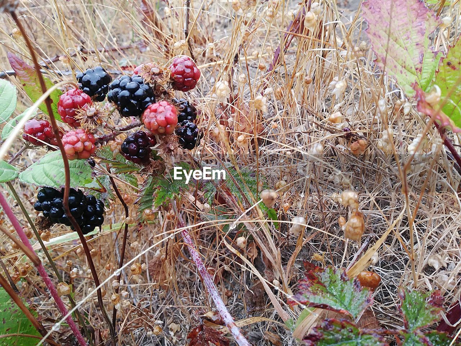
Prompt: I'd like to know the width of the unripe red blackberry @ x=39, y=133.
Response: around 0.01 metres

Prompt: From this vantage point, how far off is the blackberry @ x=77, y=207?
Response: around 0.21 metres

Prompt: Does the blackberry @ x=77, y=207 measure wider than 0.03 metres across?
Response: no

